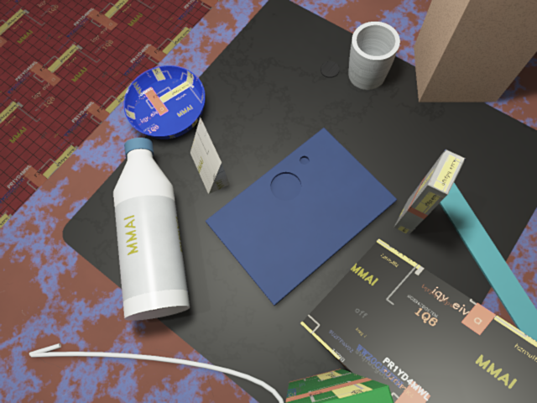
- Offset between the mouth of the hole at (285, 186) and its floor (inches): 0.2
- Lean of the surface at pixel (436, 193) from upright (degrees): 1
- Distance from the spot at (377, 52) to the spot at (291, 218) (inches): 9.0
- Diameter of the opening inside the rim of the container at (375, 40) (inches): 1.7
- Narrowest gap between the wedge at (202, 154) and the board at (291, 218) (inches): 0.7
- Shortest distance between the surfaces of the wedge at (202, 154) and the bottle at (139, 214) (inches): 1.5
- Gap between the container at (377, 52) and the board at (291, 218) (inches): 2.8
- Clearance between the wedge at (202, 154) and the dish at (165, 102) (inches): 0.7
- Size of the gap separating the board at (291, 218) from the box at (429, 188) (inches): 0.4
